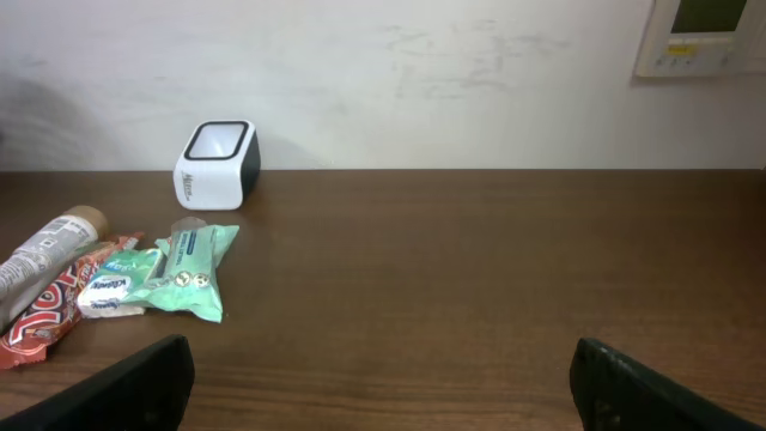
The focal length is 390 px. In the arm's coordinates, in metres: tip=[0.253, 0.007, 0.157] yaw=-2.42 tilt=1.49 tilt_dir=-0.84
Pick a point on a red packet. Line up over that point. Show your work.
Red packet: pixel (43, 323)
Going straight down, the gripper lands: below the image
Offset right in the image ≈ -0.280 m
Offset up in the image ≈ 0.161 m
Image right, in the arm's axes = (cos(yaw), sin(yaw)) = (cos(-2.42), sin(-2.42)) = (-0.751, -0.661)
Image up, in the arm's axes = (-sin(yaw), cos(yaw)) = (0.661, -0.751)
Move = offset right × image right + offset up × image up = -0.280 × (-0.751, -0.661) + 0.161 × (0.661, -0.751) = (0.317, 0.064) m
Goal = tip + move = (0.253, 0.007) + (0.317, 0.064) = (0.570, 0.071) m
Distance to move = √(0.317² + 0.064²) = 0.323 m
Lined up before moving (within 0.02 m)? 0.323 ≥ 0.02, so no
